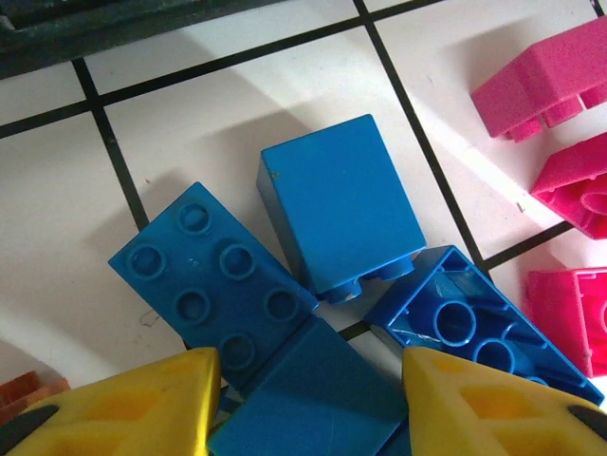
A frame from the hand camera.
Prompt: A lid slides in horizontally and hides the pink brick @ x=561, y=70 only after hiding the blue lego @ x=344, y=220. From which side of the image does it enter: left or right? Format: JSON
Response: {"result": "left"}

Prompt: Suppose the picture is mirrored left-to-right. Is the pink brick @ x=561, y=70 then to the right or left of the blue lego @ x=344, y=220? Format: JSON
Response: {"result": "left"}

